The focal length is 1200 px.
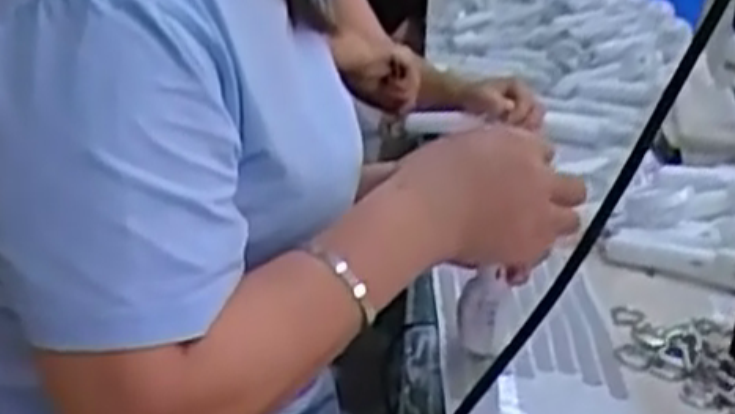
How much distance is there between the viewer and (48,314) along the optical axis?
620mm

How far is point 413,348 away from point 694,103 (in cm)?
70.8

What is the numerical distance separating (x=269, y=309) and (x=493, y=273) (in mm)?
226

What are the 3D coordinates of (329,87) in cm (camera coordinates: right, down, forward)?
(-2.5, -7.7, 78.4)

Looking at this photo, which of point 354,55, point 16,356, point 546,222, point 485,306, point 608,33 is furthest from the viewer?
point 608,33

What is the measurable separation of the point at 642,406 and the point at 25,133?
461mm

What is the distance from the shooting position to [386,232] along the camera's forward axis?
692mm

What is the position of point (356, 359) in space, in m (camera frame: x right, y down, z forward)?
(-0.013, 0.177, 1.381)

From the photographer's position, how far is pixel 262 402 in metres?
0.660

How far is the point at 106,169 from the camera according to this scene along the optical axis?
0.583 m

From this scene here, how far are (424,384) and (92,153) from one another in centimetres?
33.3

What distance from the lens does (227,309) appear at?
0.634 metres

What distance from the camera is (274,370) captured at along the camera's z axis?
0.658 m

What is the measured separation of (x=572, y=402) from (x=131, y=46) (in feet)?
1.327

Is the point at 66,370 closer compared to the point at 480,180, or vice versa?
the point at 66,370

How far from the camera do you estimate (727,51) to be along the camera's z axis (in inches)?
54.34

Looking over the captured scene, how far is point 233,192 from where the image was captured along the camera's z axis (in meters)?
0.657

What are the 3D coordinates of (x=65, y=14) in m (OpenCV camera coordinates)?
(-0.160, -0.101, 0.633)

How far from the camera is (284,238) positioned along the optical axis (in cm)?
71.5

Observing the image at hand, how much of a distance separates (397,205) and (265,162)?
0.084 meters

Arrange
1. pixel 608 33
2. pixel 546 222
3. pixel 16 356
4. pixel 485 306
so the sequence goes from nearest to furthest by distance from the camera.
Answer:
pixel 16 356
pixel 546 222
pixel 485 306
pixel 608 33

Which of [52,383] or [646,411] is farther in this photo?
[646,411]

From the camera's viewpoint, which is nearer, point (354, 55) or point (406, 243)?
point (406, 243)
